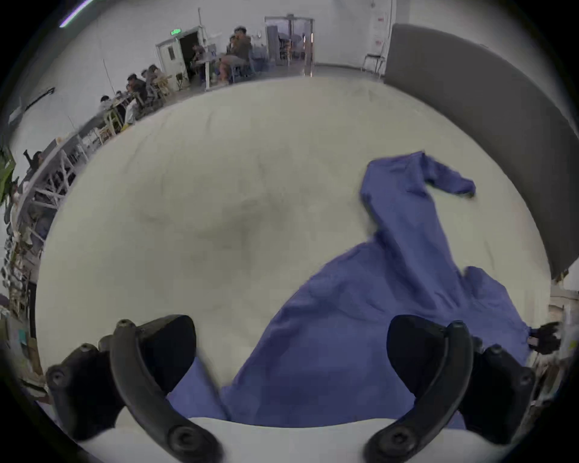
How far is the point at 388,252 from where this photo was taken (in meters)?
0.16

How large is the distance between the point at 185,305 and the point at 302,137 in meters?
0.30

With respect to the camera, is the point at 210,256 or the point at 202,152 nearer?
the point at 210,256

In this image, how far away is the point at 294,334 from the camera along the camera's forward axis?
12.7 cm

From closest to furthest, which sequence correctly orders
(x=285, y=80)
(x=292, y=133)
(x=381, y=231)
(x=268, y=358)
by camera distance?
(x=268, y=358)
(x=381, y=231)
(x=292, y=133)
(x=285, y=80)

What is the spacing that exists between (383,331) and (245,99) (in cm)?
65.3

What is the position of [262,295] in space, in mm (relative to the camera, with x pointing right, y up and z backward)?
(-24, -57, -144)

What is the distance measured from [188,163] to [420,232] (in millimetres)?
368

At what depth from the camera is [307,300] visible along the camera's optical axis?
135mm

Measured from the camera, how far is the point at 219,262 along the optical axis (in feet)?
0.53

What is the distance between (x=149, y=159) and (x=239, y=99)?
344mm

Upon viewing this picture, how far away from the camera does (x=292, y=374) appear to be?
0.11 meters

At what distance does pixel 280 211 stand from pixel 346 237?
77 millimetres

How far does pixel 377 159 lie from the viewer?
0.797ft

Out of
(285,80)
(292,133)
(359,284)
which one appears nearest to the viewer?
(359,284)

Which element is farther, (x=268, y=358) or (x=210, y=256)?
(x=210, y=256)

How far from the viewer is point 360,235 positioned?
0.17 meters

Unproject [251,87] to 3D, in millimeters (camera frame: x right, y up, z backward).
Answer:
(-162, 604, -542)

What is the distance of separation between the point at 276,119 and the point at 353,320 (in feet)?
1.28

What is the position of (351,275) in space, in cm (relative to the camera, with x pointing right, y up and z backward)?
(5.5, -4.0, -14.6)

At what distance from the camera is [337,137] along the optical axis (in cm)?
27.9

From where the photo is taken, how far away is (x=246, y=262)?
161 millimetres
